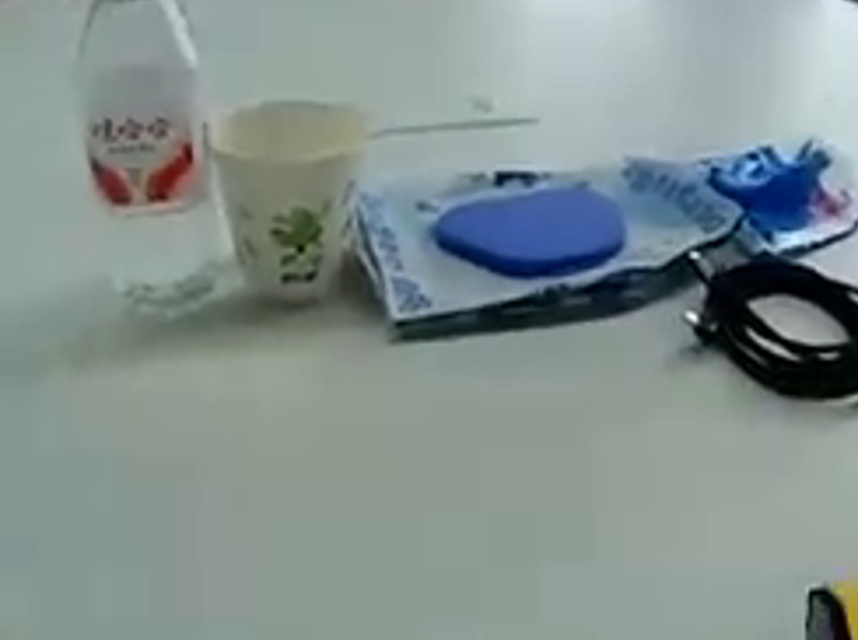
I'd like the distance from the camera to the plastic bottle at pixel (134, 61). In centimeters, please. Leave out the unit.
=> 26.7
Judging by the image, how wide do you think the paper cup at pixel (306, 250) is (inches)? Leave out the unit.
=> 2.3
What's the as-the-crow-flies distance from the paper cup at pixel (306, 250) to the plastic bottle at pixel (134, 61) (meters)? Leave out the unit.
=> 0.115
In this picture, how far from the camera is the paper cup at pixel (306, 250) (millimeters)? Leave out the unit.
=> 332
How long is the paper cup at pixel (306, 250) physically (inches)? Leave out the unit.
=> 3.7
